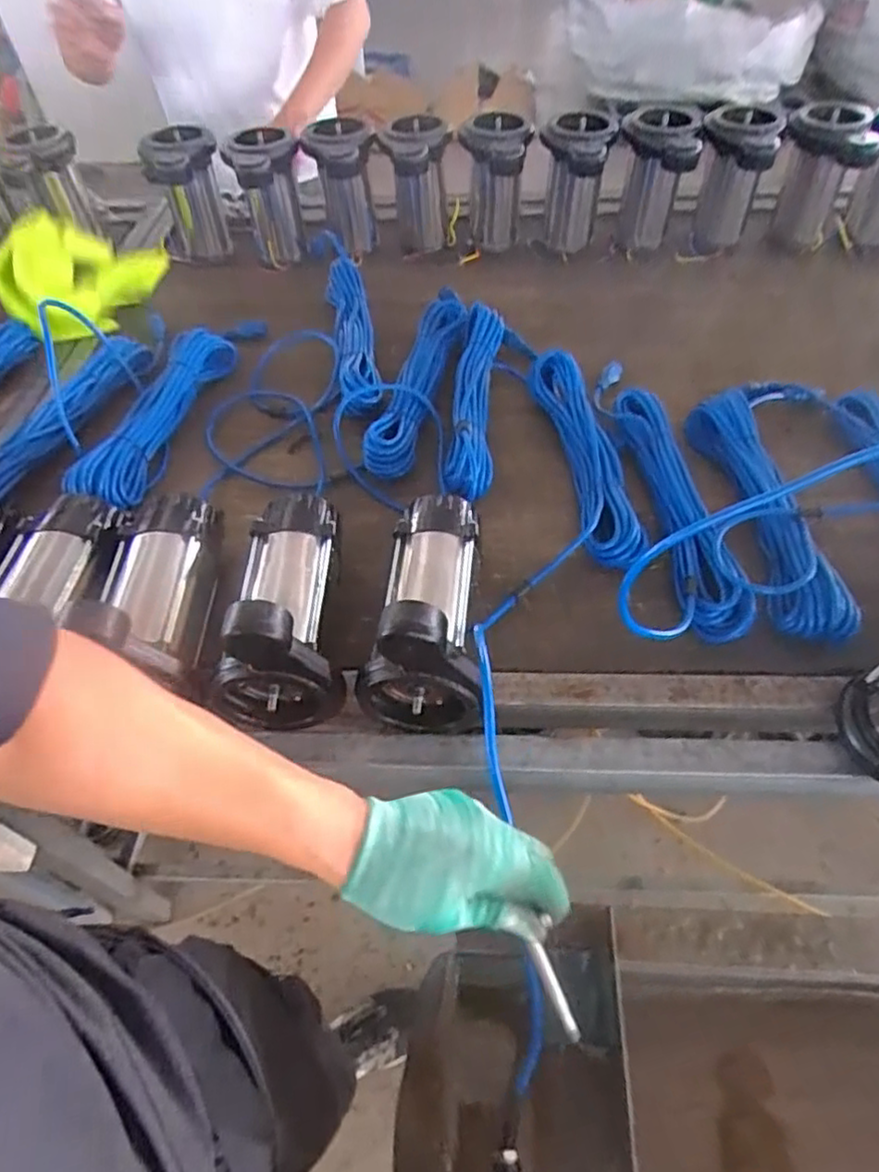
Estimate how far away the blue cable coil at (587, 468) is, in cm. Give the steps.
Opposite edges: (549, 351), (626, 569)
True size ≈ 28.0 cm
Size in the image = √((626 − 549)² + (569 − 351)²) = 231 px
Focal length ≈ 670 px
Depth = focal length × true size / size in the image = 670 × 28.0 / 231 = 81.2 cm
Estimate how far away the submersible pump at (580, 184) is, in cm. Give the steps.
Opposite edges: (591, 109), (554, 253)
True size ≈ 25.0 cm
Size in the image = √((591 − 554)² + (253 − 109)²) = 149 px
Depth = focal length × true size / size in the image = 670 × 25.0 / 149 = 112.4 cm
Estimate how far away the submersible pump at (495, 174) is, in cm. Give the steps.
Opposite edges: (503, 110), (479, 251)
True size ≈ 24.2 cm
Size in the image = √((503 − 479)² + (251 − 110)²) = 143 px
Depth = focal length × true size / size in the image = 670 × 24.2 / 143 = 113.4 cm
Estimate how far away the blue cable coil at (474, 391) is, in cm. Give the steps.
Opposite edges: (482, 303), (466, 500)
True size ≈ 25.9 cm
Size in the image = √((482 − 466)² + (500 − 303)²) = 198 px
Depth = focal length × true size / size in the image = 670 × 25.9 / 198 = 87.6 cm
